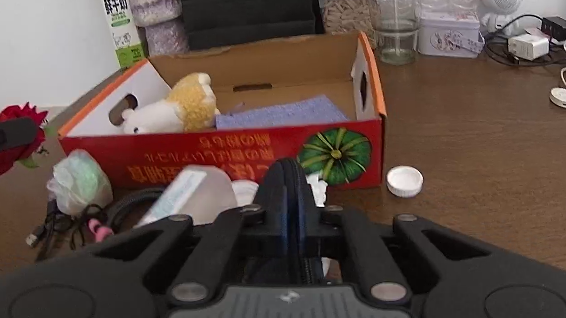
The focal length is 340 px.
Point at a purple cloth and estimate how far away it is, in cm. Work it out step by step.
Pixel: (285, 111)
Opposite edges: (216, 118), (338, 108)
Size in pixels = √((338 − 216)² + (118 − 108)²) = 122 px
Real size ≈ 14.4 cm
Depth = focal length × real size ÷ size in pixels = 340 × 14.4 ÷ 122 = 40.1 cm
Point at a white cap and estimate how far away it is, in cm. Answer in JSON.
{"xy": [404, 181], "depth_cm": 27.0}
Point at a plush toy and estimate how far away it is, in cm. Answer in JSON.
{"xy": [174, 109], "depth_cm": 36.7}
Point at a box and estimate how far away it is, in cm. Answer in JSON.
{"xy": [244, 152], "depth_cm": 26.8}
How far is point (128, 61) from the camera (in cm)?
72.1
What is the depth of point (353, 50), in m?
0.45
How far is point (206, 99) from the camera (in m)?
0.38
